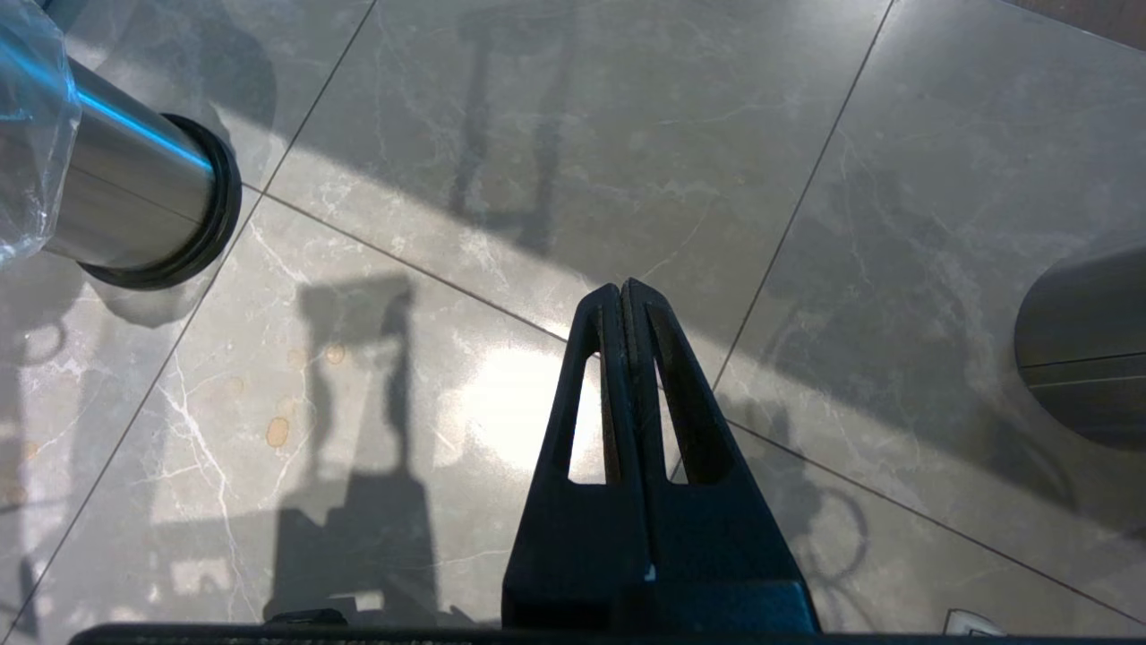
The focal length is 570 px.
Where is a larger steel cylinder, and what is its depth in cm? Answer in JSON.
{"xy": [1089, 341], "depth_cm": 53.0}
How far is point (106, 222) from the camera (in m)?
0.572
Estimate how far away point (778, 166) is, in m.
0.659
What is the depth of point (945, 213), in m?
0.637
